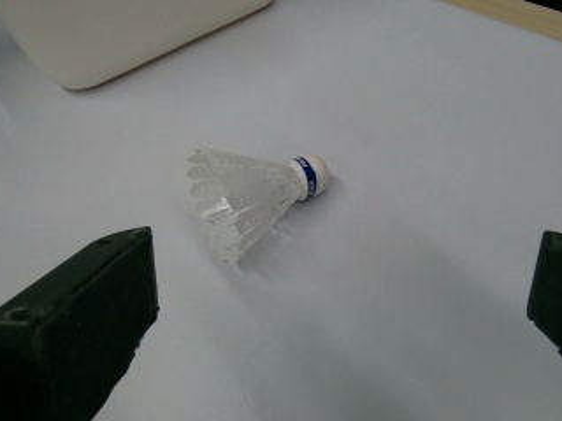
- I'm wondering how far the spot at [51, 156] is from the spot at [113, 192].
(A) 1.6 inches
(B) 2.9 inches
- (B) 2.9 inches
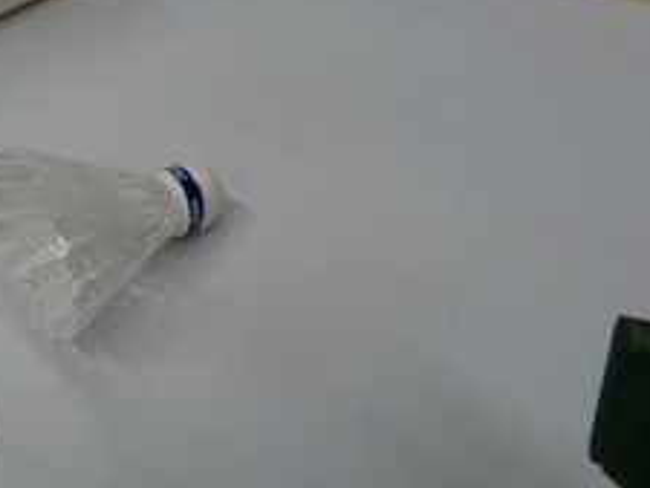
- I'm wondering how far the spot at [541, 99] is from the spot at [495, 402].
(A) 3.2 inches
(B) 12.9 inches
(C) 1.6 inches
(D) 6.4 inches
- (D) 6.4 inches
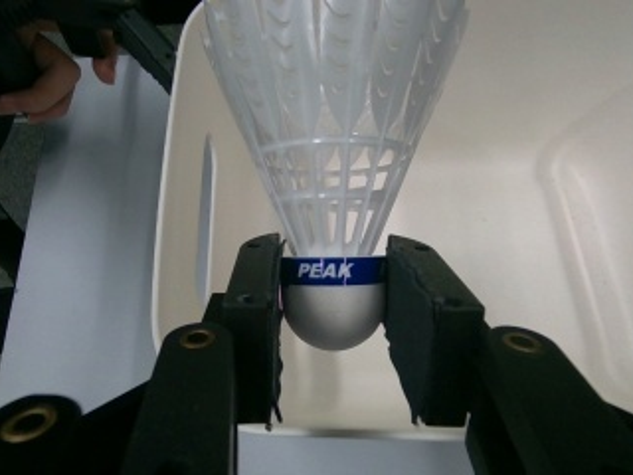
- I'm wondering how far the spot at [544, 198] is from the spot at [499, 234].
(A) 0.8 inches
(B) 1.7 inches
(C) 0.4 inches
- (B) 1.7 inches
